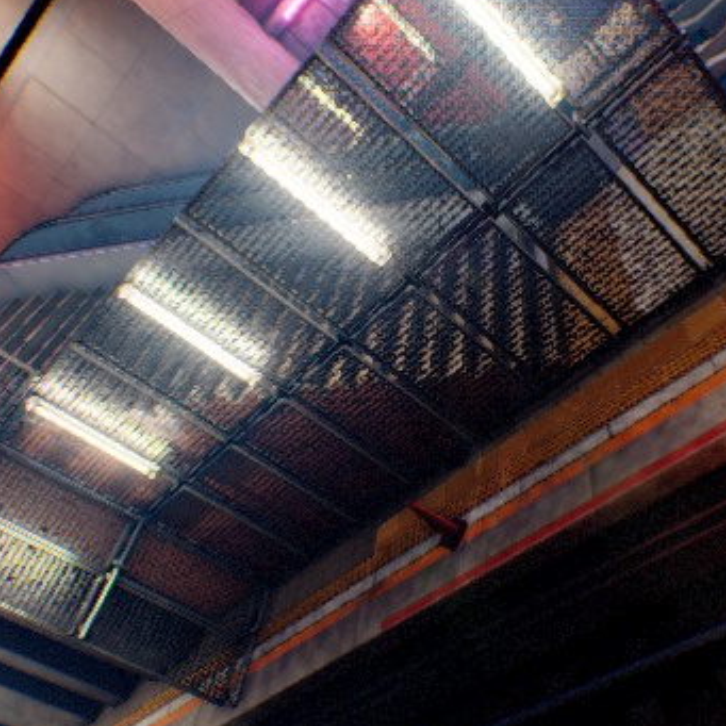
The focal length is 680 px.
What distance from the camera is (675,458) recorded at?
6406 millimetres

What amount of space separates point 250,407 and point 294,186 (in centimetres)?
378

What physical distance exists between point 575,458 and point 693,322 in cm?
208

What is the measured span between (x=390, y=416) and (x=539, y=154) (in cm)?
415

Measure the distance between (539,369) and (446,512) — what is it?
2.34 meters

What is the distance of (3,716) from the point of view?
15906 mm

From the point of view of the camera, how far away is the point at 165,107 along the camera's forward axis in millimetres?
16424

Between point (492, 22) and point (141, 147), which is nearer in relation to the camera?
point (492, 22)

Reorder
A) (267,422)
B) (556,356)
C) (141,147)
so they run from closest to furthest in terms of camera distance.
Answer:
(556,356) → (267,422) → (141,147)

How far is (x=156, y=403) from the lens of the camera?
10.7 metres

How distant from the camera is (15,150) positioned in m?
17.8

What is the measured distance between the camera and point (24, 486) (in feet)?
36.3

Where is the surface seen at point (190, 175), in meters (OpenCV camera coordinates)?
(-3.95, -4.51, 17.15)

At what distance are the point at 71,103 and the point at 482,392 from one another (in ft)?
42.4

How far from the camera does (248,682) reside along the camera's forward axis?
434 inches

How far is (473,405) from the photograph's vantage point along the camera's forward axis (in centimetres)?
914

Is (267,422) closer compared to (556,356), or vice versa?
(556,356)

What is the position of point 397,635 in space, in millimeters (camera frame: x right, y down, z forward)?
(511, 3497, 8872)

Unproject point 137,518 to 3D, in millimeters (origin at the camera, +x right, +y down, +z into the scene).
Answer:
(-3470, 2475, 11712)

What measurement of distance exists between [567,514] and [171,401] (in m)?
5.58

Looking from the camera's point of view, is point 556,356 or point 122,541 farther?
point 122,541

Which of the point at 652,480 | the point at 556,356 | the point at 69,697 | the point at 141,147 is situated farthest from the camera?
the point at 141,147

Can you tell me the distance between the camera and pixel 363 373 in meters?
9.70
